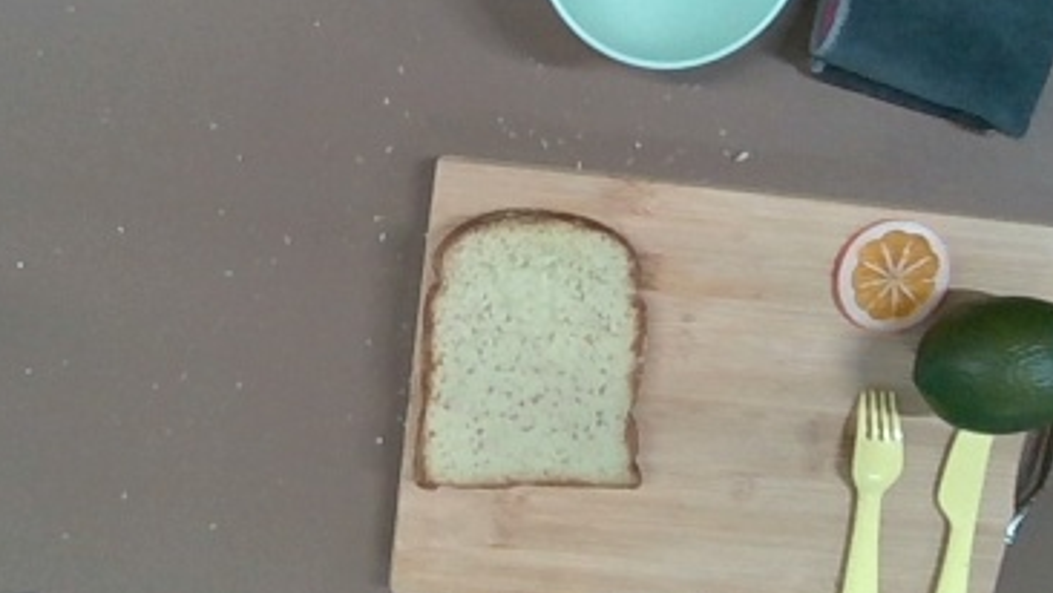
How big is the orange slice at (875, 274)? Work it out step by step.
Actual span ≈ 5.7 cm
Opposite edges: (835, 274), (947, 274)
Span in pixels = 947 - 835 = 112 px
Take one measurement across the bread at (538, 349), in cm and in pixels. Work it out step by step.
Actual span ≈ 10.7 cm
Opposite edges: (423, 347), (639, 351)
Span in pixels = √((639 - 423)² + (351 - 347)²) = 216 px
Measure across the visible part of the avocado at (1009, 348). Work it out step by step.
Actual span ≈ 6.3 cm
Opposite edges: (1009, 297), (1009, 433)
Span in pixels = 433 - 297 = 136 px
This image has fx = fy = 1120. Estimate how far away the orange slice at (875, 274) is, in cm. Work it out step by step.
Distance from the camera = focal length · actual span / span in pixels = 1120 · 5.7 / 112 = 57.0 cm
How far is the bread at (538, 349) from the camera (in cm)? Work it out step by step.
Distance from the camera = focal length · actual span / span in pixels = 1120 · 10.7 / 216 = 55.5 cm
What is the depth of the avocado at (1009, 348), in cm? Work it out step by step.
Distance from the camera = focal length · actual span / span in pixels = 1120 · 6.3 / 136 = 51.9 cm
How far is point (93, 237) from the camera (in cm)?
55.7
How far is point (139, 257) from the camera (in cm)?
56.0
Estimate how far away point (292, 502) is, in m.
0.59
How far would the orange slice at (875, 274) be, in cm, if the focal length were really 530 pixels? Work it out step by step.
Distance from the camera = focal length · actual span / span in pixels = 530 · 5.7 / 112 = 27.0 cm
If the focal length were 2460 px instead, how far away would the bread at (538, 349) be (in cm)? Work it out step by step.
Distance from the camera = focal length · actual span / span in pixels = 2460 · 10.7 / 216 = 121.9 cm
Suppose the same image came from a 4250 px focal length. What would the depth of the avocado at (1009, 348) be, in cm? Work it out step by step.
Distance from the camera = focal length · actual span / span in pixels = 4250 · 6.3 / 136 = 196.9 cm
